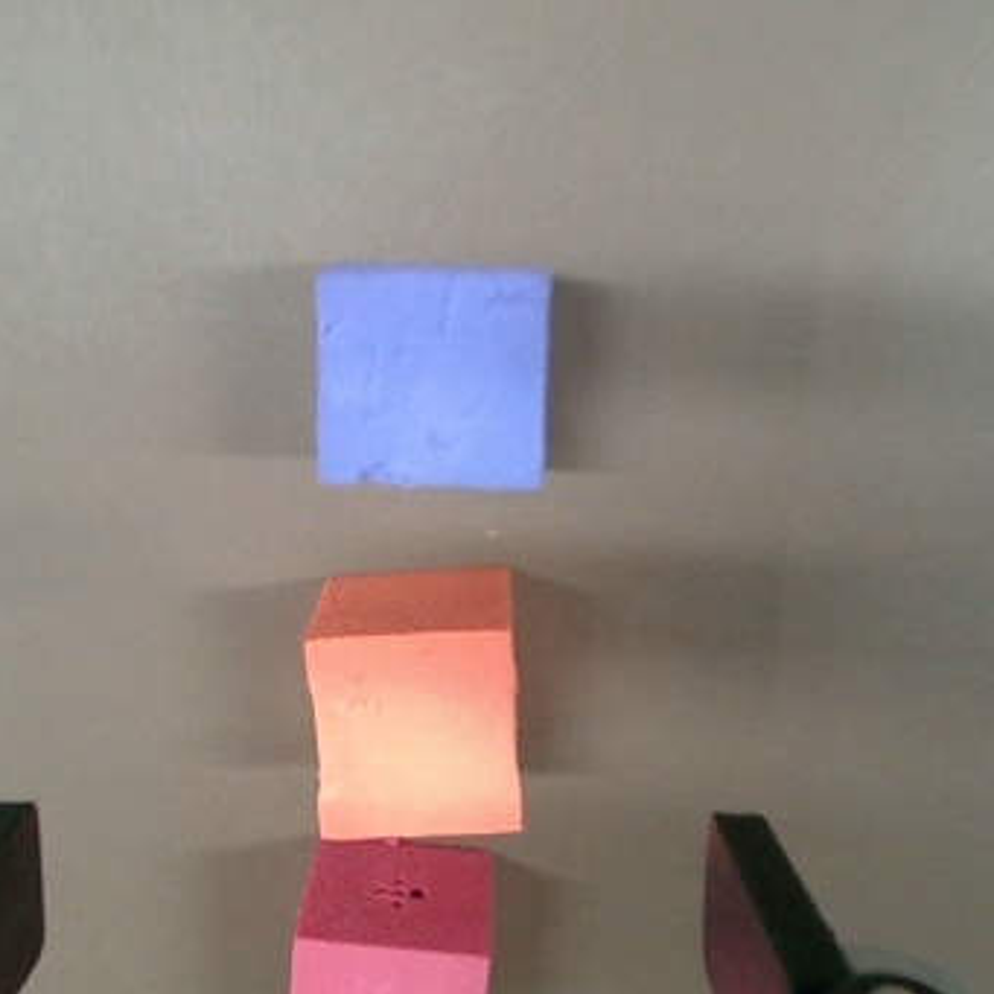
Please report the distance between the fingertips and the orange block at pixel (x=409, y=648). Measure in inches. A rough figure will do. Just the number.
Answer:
6
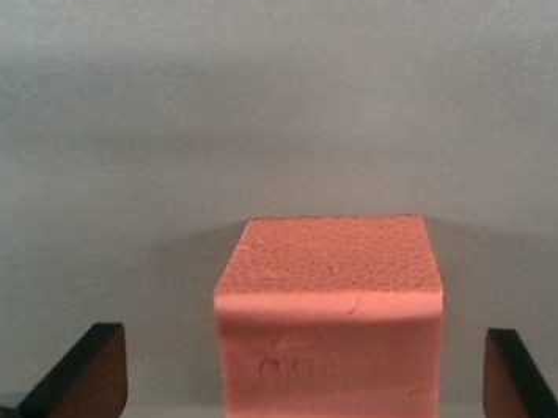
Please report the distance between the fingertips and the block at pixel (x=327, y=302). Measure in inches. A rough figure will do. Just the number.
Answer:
1
